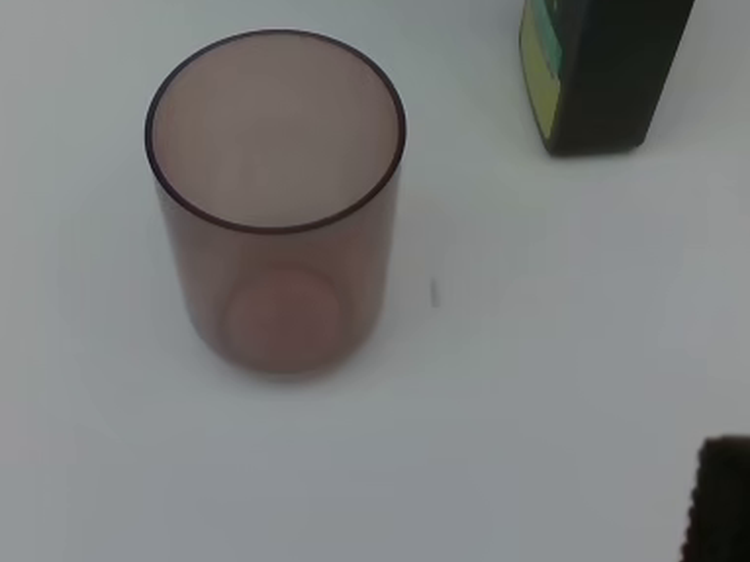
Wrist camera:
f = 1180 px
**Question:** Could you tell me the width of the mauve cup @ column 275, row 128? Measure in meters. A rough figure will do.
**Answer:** 0.06 m

